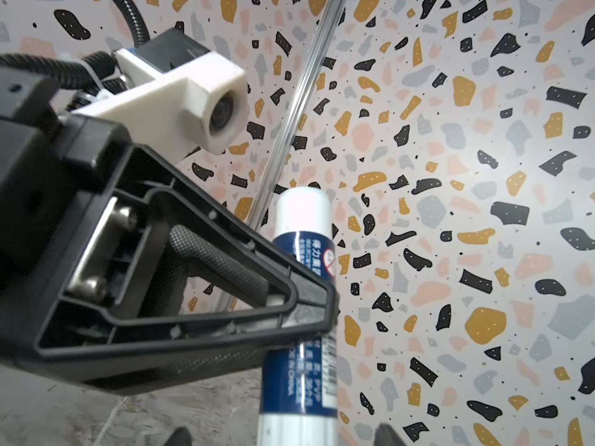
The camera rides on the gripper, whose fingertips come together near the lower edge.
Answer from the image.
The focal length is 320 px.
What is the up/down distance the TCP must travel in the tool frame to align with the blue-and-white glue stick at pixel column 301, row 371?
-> Up: 0.6 in.
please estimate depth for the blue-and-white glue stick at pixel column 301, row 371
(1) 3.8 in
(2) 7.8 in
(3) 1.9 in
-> 1
